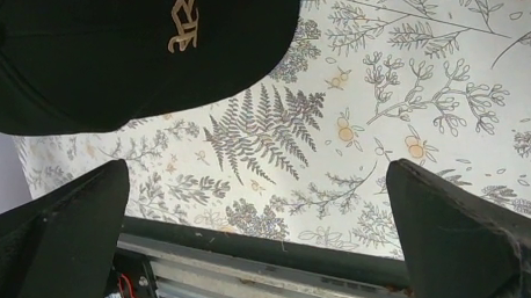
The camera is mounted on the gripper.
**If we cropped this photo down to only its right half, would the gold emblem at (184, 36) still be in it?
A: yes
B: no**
B: no

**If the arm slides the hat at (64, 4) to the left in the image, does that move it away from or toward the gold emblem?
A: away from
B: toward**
A: away from

